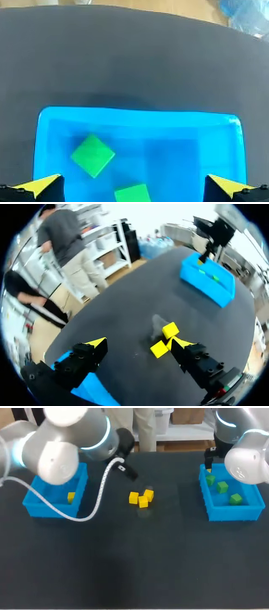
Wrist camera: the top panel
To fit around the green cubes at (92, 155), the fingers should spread 3.0 centimeters.
